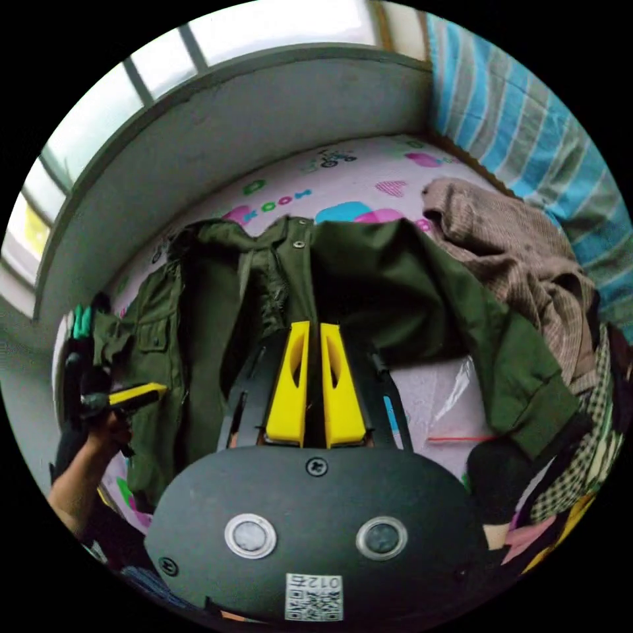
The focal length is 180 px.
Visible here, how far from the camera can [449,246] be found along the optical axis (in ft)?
0.781

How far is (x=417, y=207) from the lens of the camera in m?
0.327

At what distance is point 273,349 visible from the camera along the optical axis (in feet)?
0.299

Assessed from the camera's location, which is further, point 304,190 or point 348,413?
point 304,190

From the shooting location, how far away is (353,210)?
0.349m

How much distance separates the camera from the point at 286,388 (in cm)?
7.2

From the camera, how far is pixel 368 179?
15.46 inches

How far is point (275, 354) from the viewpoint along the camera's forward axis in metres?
0.088

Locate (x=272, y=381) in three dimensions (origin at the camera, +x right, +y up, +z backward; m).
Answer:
(-0.020, -0.026, -0.075)

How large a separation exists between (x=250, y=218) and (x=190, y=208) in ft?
1.220

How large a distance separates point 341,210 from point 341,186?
108 millimetres

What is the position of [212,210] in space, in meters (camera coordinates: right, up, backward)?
(-0.341, 0.357, -0.472)

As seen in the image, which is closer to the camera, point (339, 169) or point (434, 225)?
point (434, 225)

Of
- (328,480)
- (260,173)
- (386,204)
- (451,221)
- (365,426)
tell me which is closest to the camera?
(328,480)

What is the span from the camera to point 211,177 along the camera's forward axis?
0.462 metres

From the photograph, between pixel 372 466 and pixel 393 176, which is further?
pixel 393 176

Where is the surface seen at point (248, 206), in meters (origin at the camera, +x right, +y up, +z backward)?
(-0.195, 0.316, -0.431)

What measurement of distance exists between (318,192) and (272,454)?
19.96 inches

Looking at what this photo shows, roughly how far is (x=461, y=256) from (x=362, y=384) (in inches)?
10.75

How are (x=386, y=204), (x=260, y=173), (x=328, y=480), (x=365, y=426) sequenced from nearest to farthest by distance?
1. (x=328, y=480)
2. (x=365, y=426)
3. (x=386, y=204)
4. (x=260, y=173)

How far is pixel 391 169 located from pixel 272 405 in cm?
61.7

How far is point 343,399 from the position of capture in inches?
2.73
